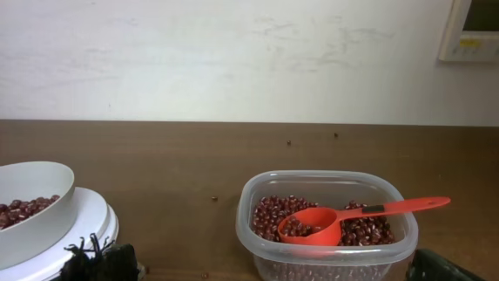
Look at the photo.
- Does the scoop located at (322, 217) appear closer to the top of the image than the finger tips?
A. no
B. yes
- B
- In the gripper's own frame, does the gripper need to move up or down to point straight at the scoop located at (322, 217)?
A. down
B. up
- A
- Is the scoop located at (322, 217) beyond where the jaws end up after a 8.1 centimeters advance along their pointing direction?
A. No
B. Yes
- B
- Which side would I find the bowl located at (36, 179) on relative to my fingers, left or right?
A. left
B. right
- A
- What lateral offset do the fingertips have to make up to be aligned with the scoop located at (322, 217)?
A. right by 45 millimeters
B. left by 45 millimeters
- A
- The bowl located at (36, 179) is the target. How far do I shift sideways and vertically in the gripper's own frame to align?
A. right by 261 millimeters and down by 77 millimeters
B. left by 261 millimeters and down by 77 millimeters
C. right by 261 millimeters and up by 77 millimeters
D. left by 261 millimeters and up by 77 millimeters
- B
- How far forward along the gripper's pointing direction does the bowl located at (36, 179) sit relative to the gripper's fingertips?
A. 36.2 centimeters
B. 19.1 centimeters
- B
